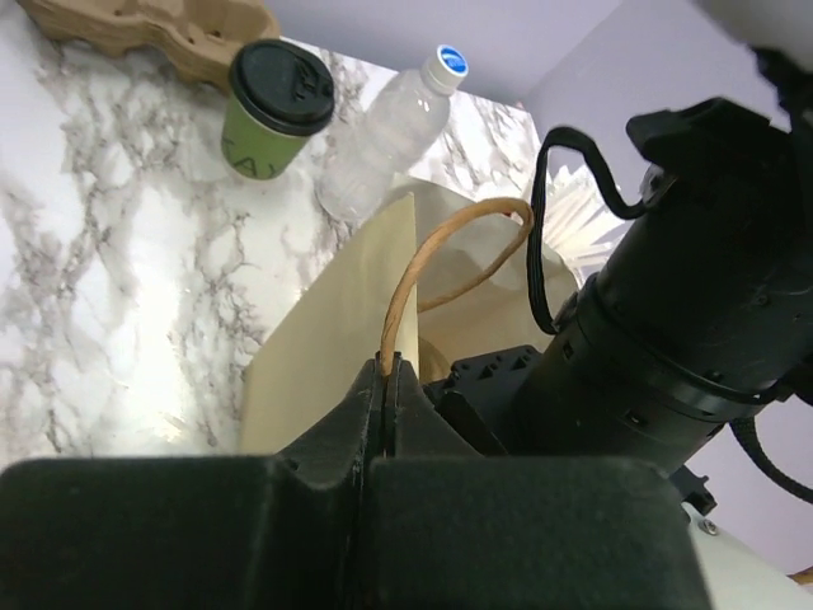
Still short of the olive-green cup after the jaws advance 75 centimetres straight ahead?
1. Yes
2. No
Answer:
2
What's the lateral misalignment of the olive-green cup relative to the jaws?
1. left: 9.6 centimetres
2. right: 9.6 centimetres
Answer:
1
